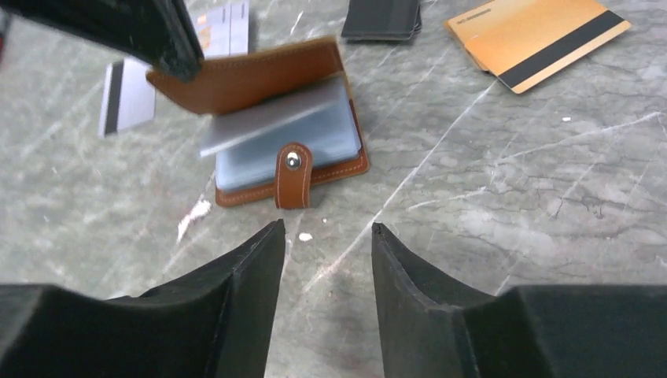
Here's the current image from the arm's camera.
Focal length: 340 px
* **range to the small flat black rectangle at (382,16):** 0.260 m
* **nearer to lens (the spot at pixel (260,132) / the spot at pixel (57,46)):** the spot at pixel (260,132)
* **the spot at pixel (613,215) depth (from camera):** 0.176 m
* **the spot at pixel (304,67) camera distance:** 0.188 m
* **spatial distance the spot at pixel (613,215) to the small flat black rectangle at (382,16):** 0.200 m
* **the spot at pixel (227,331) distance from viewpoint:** 0.077 m
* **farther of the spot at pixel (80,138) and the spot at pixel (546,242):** the spot at pixel (80,138)
